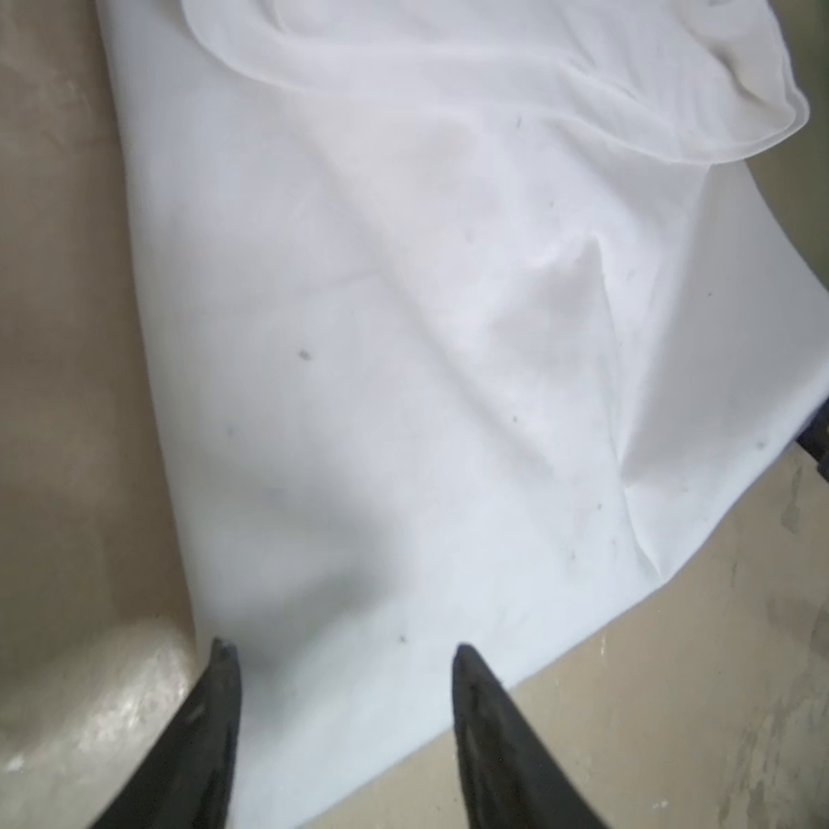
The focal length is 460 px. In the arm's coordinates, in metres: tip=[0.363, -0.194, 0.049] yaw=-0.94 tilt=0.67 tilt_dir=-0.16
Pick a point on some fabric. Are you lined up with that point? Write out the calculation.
Fabric: pixel (498, 335)
Spot straight below the gripper: (303, 628)
Offset right in the picture: about 0.055 m
Offset up in the picture: about 0.068 m
Picture right, in the arm's axes = (cos(yaw), sin(yaw)) = (cos(-0.94), sin(-0.94)) = (0.590, -0.808)
Picture up, in the arm's axes = (-sin(yaw), cos(yaw)) = (0.808, 0.590)
Move = offset right * picture right + offset up * picture up = 0.055 * (0.590, -0.808) + 0.068 * (0.808, 0.590) = (0.087, -0.004) m
Target = tip + move = (0.363, -0.194) + (0.087, -0.004) = (0.450, -0.198) m
Length of the move = sqrt(0.087^2 + (-0.004)^2) = 0.087 m
Lined up (within 0.02 m)? 0.087 >= 0.02, so no
